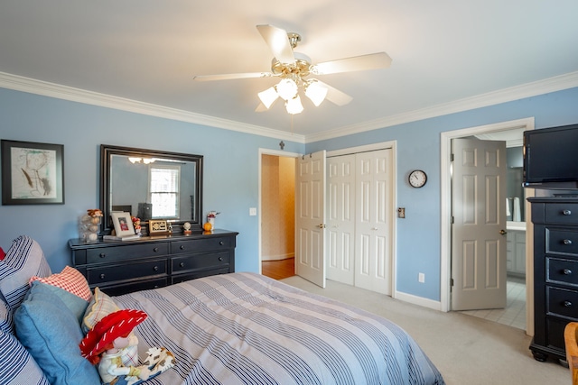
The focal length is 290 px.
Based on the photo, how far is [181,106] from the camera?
3.42 m

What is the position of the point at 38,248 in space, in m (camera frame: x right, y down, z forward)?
(-1.39, 0.31, 1.60)

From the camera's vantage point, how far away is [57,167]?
2.79 m

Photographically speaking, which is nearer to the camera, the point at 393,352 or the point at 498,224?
the point at 393,352

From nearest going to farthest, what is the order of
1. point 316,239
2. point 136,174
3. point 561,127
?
1. point 561,127
2. point 136,174
3. point 316,239

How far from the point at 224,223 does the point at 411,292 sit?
2619 mm

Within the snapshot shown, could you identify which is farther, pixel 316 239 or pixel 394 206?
pixel 316 239

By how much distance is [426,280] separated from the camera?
11.6 ft

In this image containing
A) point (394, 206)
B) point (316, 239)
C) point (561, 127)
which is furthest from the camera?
point (316, 239)

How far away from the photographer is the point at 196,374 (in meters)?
1.10

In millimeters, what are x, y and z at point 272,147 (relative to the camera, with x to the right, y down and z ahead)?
(-265, -717, 4582)

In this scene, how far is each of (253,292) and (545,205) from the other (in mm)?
2384

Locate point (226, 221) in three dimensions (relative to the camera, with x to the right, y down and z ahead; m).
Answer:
(-0.88, 0.40, 4.03)

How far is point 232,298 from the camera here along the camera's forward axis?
1.93 meters

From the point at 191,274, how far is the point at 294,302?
1.76 metres

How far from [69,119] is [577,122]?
4.73m

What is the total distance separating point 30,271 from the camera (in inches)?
52.0

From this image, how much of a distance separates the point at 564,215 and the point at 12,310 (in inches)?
132

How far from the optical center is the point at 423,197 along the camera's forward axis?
3561mm

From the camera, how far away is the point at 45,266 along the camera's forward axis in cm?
157

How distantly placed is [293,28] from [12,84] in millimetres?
2612

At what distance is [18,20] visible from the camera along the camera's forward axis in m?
1.74

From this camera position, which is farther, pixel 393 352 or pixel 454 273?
pixel 454 273
